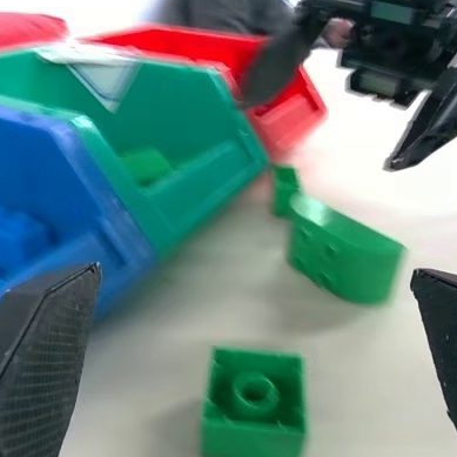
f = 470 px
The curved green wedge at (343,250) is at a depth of 20.9 cm.
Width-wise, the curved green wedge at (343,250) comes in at 3.5 cm.
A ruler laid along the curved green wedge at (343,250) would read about 5.5 cm.
